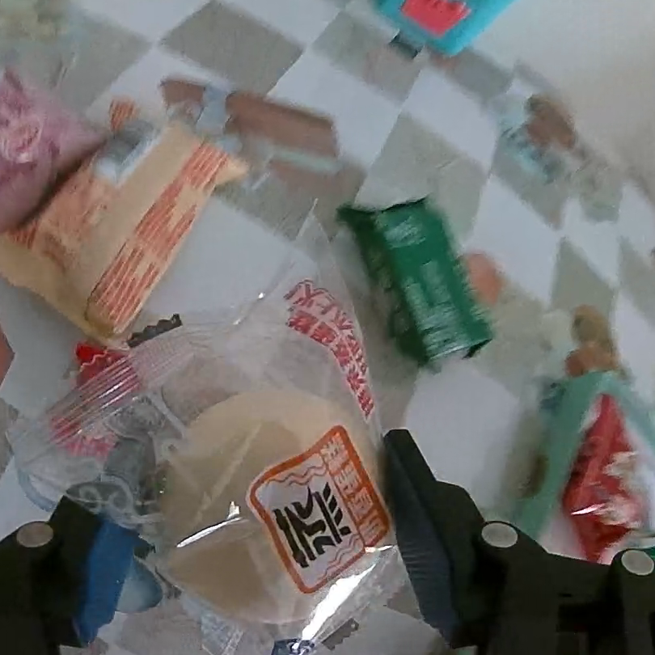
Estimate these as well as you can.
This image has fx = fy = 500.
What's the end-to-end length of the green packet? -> I'd say 71 mm.
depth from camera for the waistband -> I can't tell, because I don't see any waistband.
